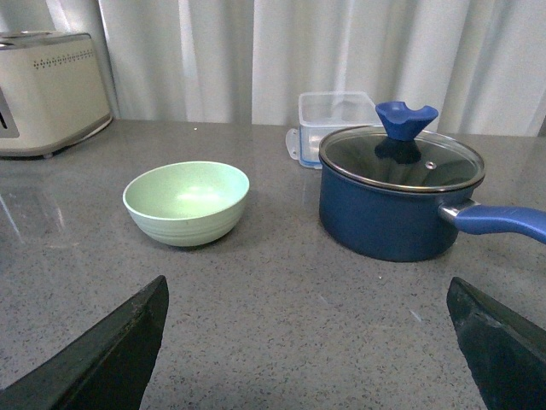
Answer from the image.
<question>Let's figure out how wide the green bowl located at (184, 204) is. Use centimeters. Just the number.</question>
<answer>12.0</answer>
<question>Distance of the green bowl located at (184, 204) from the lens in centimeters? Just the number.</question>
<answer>41.5</answer>
